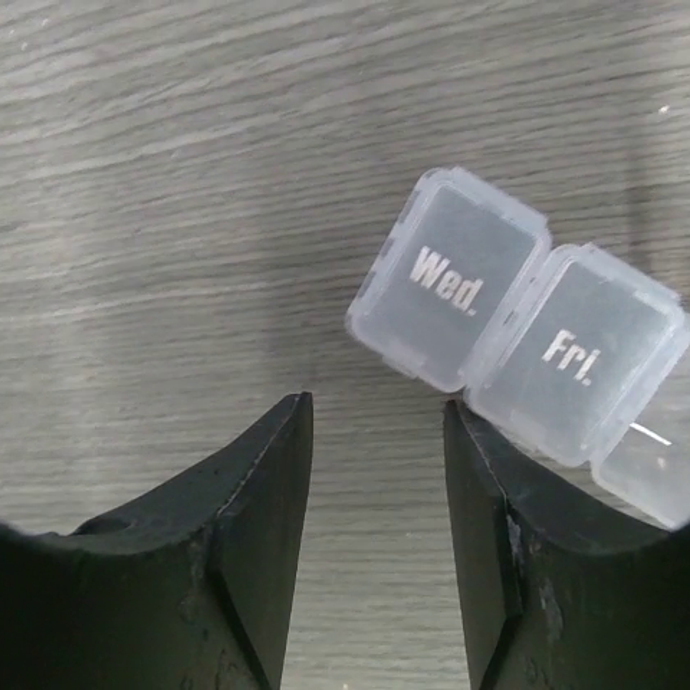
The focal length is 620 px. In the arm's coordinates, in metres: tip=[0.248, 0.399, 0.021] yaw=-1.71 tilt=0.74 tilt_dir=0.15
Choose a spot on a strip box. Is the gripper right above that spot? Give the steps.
Strip box: at (557, 360)
Going straight down, the gripper lands at: (380, 410)
Gap right in the picture ≈ 0.042 m
Gap up in the picture ≈ 0.018 m
Picture right, in the arm's axes = (cos(yaw), sin(yaw)) = (cos(-1.71), sin(-1.71)) = (-0.139, -0.990)
Picture up, in the arm's axes = (-sin(yaw), cos(yaw)) = (0.990, -0.139)
Move = gap right × picture right + gap up × picture up = 0.042 × (-0.139, -0.990) + 0.018 × (0.990, -0.139) = (0.012, -0.044) m
Target = tip + move = (0.248, 0.399) + (0.012, -0.044) = (0.260, 0.355) m
Distance to move = √(0.012² + (-0.044)²) = 0.046 m
Lined up (within 0.02 m)? 0.046 ≥ 0.02, so no
